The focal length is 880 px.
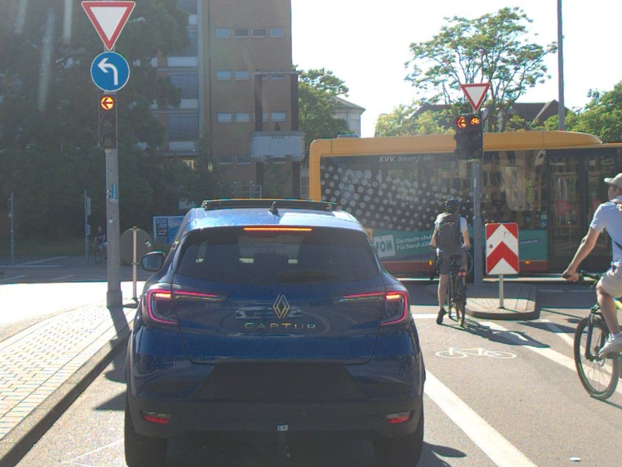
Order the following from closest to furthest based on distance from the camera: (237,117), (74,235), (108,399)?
(108,399)
(74,235)
(237,117)

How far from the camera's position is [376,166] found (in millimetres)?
21855

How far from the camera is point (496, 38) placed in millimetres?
66936

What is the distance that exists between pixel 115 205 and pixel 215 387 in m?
49.3

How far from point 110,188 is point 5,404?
54.1 metres

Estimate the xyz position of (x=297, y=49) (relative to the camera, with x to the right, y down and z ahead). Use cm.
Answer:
(-118, -1569, 7877)

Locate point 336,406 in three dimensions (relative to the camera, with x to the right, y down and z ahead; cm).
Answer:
(14, 89, 483)

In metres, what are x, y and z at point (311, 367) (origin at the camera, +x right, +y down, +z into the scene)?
(0.00, 0.69, 4.82)

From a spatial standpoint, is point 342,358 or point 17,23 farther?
point 17,23

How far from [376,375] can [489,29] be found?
6876 centimetres

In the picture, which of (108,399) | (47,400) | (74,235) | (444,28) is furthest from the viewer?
(444,28)

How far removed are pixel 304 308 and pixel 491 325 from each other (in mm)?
8177

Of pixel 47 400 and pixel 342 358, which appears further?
pixel 47 400

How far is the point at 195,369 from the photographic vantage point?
4811mm

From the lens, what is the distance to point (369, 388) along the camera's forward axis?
4.94m

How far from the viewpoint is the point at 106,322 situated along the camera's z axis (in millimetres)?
11536

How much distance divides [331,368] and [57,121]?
1886 inches

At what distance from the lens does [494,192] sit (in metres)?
19.2

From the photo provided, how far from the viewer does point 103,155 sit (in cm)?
5164

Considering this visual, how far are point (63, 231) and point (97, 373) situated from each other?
49.8 metres

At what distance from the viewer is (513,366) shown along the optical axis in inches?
363

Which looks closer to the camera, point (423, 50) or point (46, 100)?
point (46, 100)

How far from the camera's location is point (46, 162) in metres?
50.2
